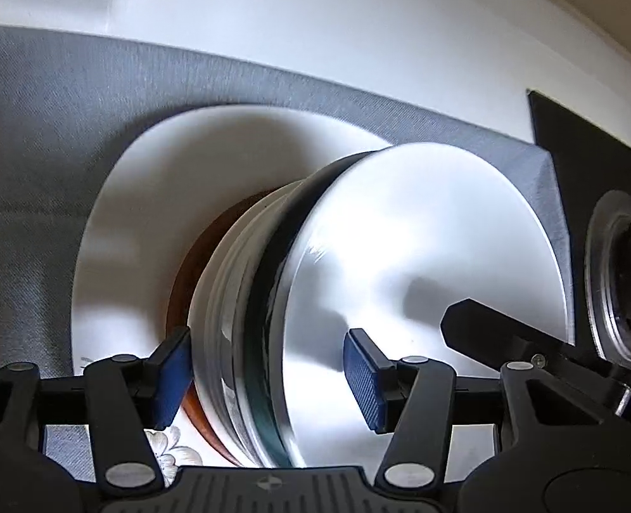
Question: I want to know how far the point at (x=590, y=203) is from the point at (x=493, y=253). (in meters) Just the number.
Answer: 0.330

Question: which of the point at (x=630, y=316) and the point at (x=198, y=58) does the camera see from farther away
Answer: point at (x=630, y=316)

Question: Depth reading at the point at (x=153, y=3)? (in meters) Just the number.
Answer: 0.247

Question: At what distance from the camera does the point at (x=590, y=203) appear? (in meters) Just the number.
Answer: 0.409

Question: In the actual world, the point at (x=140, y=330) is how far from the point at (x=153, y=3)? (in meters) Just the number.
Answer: 0.194

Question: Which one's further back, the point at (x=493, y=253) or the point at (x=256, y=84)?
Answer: point at (x=256, y=84)

